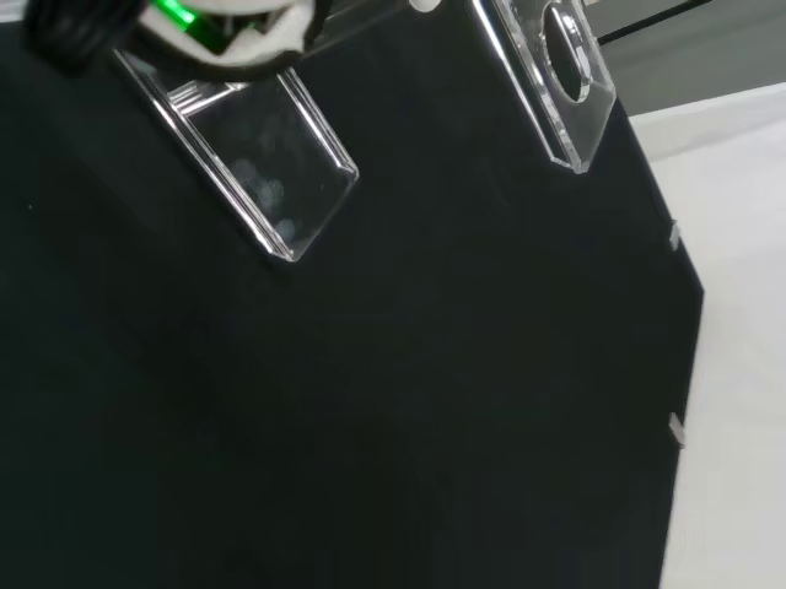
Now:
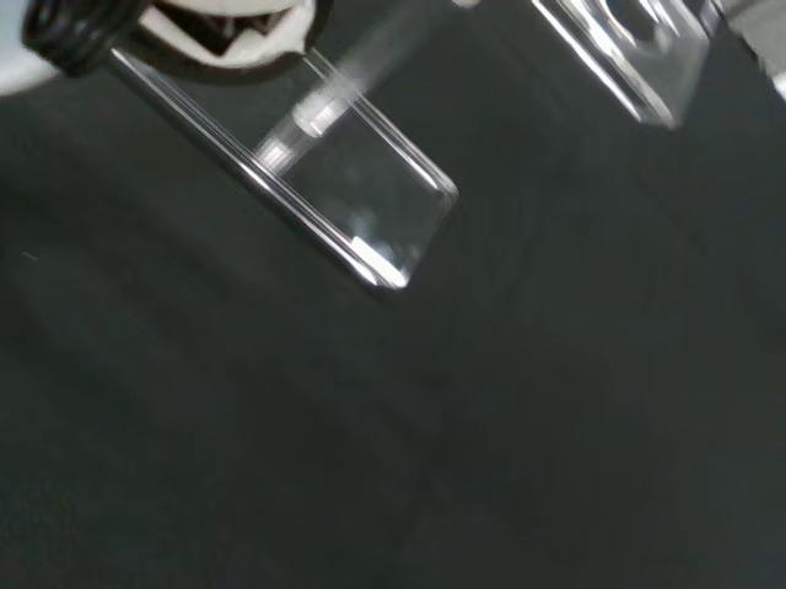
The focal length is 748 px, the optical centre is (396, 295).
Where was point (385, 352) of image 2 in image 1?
[270, 320]
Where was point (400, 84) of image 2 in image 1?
[323, 60]
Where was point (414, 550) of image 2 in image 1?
[268, 512]
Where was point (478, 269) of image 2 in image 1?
[366, 254]
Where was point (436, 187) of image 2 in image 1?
[340, 166]
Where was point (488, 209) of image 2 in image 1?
[384, 199]
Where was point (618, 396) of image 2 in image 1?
[466, 392]
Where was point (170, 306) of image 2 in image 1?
[65, 239]
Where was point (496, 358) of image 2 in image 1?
[369, 342]
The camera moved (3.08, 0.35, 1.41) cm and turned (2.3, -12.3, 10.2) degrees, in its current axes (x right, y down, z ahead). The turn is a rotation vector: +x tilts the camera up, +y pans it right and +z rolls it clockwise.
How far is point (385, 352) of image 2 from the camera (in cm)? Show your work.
Match in image 1: (270, 320)
Lens distortion: small
Without the rotation = (270, 320) rotated by (-2.3, 12.3, -10.2) degrees = (440, 357)
Shift in x = 440 − 385 = 55 px
Pixels from centre = 440 − 396 = 44 px
Depth = (focal length × move right − pixels from centre × move ahead) / shift = (748 × 3.08 − 44 × 1.41) / 55 = (2303.84 − 62.04) / 55 = 2241.8 / 55 = 40.8 cm
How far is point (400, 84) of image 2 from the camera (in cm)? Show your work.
Match in image 1: (323, 60)
Lens distortion: small
Without the rotation = (323, 60) rotated by (-2.3, 12.3, -10.2) degrees = (446, 95)
Shift in x = 446 − 400 = 46 px
Pixels from centre = 446 − 396 = 50 px
Depth = (focal length × move right − pixels from centre × move ahead) / shift = (748 × 3.08 − 50 × 1.41) / 46 = (2303.84 − 70.5) / 46 = 2233.34 / 46 = 48.6 cm
